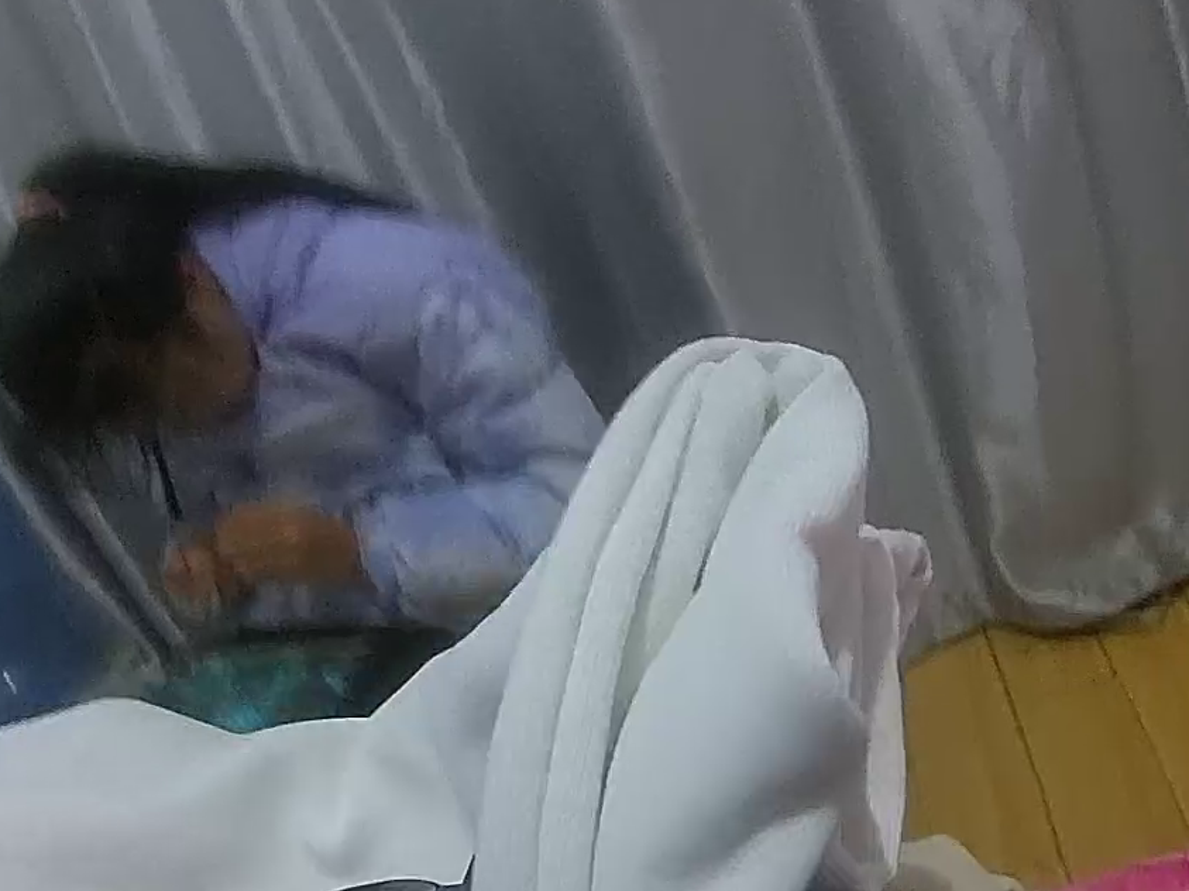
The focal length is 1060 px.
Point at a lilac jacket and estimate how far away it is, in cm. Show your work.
Location: (422, 408)
Endpoints: (380, 621), (383, 211)
Size in pixels = √((383 - 380)² + (621 - 211)²) = 410 px
Physical size ≈ 34.2 cm
Distance = focal length × physical size / size in pixels = 1060 × 34.2 / 410 = 88.4 cm
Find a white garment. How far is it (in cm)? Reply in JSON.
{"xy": [657, 752], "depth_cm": 8.7}
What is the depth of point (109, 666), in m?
1.217
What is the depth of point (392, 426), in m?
0.840
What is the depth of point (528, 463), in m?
0.838
